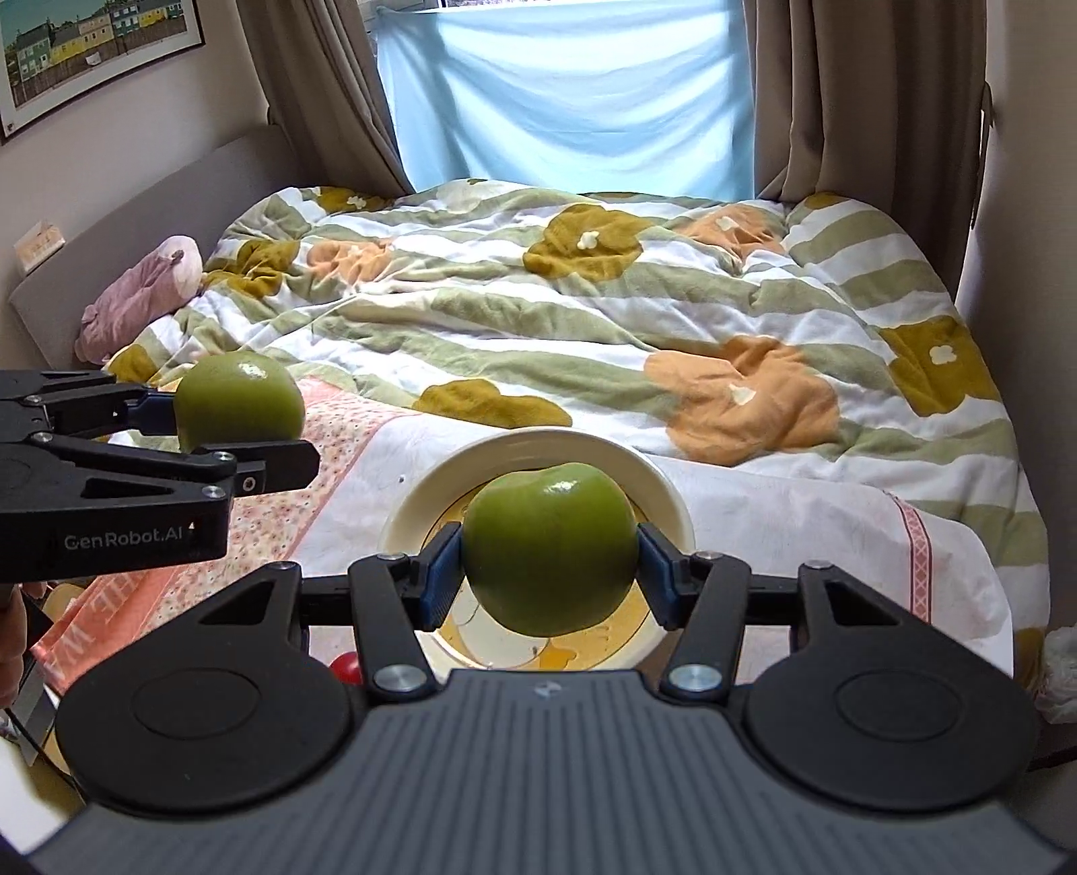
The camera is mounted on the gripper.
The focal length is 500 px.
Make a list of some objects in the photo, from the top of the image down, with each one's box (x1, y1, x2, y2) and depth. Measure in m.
- light blue cloth: [376, 0, 754, 201], 1.192 m
- brown curtain: [238, 0, 413, 197], 1.173 m
- pink pillow: [75, 236, 203, 364], 0.903 m
- round plate: [380, 427, 694, 680], 0.286 m

